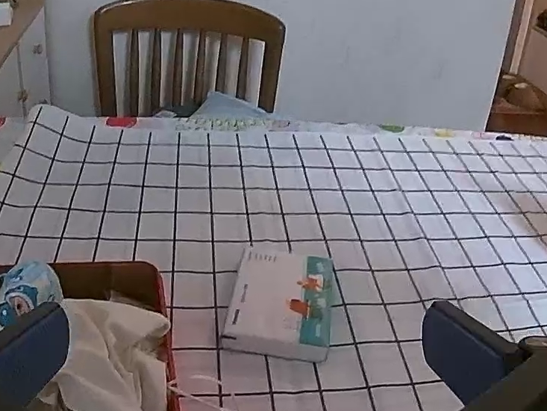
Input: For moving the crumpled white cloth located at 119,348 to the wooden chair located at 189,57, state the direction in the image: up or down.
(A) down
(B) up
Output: B
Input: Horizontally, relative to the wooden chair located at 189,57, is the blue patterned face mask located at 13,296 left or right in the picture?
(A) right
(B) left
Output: B
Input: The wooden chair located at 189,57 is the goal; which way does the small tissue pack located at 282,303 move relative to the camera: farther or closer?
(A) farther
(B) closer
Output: A
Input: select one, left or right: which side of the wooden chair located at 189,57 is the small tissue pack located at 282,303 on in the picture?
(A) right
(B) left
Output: A
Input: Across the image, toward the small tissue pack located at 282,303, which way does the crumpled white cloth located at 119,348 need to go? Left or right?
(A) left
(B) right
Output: B
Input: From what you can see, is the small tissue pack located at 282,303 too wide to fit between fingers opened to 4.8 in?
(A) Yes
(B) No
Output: B
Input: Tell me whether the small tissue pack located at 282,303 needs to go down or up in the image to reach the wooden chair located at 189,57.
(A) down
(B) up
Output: B
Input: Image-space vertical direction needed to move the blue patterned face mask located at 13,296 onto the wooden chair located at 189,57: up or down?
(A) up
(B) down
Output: A
